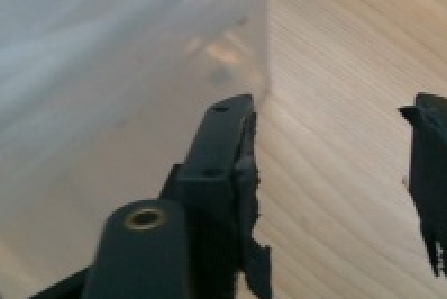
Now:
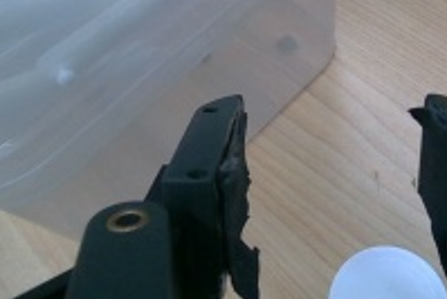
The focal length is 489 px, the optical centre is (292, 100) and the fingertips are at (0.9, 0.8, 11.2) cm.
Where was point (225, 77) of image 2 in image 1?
[146, 133]
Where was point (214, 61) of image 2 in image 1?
[130, 124]
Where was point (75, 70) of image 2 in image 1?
out of view
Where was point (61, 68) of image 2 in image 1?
out of view
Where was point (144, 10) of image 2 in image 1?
[43, 87]
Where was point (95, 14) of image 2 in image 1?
out of view
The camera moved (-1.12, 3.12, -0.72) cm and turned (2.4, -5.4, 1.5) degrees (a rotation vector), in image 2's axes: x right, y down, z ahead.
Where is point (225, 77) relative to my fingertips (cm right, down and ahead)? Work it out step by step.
Match in image 1: (146, 133)
Lens distortion: small
Without the rotation = (146, 133) rotated by (-2.4, 5.4, -1.5) degrees = (196, 156)
Parallax in y = 156 - 77 = 79 px
Pixels from centre = 156 - 100 = 56 px
Depth = (focal length * move down - pixels from centre * move ahead) / parallax = (489 * 3.12 - 56 * (-0.72)) / 79 = (1525.68 - (-40.32)) / 79 = 1566 / 79 = 19.8 cm
Right of the camera = (x - centre x) * depth / focal length = (225 - 292) * 19.8 / 489 = -2.7 cm
Down from the camera = (y - centre y) * depth / focal length = (77 - 100) * 19.8 / 489 = -0.9 cm
Offset = (right, down, depth) - fingertips = (-2.7, -0.9, 19.8) - (0.9, 0.8, 11.2) = (-3.6, -1.7, 8.6) cm
Between the fingers? no
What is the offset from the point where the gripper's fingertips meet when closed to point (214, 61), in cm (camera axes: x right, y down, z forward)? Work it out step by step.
Match in image 1: (130, 124)
Lens distortion: small
Without the rotation = (130, 124) rotated by (-2.4, 5.4, -1.5) degrees = (180, 147)
Parallax in y = 147 - 61 = 86 px
Pixels from centre = 147 - 100 = 47 px
Depth = (focal length * move down - pixels from centre * move ahead) / parallax = (489 * 3.12 - 47 * (-0.72)) / 86 = (1525.68 - (-33.84)) / 86 = 1559.52 / 86 = 18.1 cm
Right of the camera = (x - centre x) * depth / focal length = (214 - 292) * 18.1 / 489 = -2.9 cm
Down from the camera = (y - centre y) * depth / focal length = (61 - 100) * 18.1 / 489 = -1.4 cm
Offset = (right, down, depth) - fingertips = (-2.9, -1.4, 18.1) - (0.9, 0.8, 11.2) = (-3.8, -2.2, 6.9) cm
Between the fingers? no
